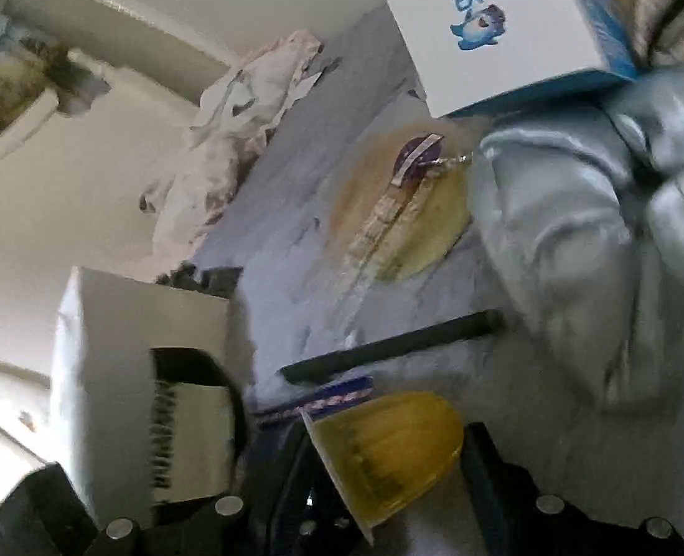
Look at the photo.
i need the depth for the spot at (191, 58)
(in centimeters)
Roughly 98.7 centimeters
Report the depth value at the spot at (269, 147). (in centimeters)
Roughly 71.1 centimeters
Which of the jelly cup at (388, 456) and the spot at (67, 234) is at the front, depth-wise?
The jelly cup at (388, 456)
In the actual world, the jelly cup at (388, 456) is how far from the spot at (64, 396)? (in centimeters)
Roughly 20.1 centimeters
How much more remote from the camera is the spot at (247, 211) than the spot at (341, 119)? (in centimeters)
Roughly 12.6 centimeters
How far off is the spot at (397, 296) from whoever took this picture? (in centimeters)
Roughly 20.8 centimeters
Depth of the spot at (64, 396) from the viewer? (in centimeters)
Roughly 18.1 centimeters
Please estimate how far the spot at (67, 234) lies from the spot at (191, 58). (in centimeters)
Roughly 63.0 centimeters
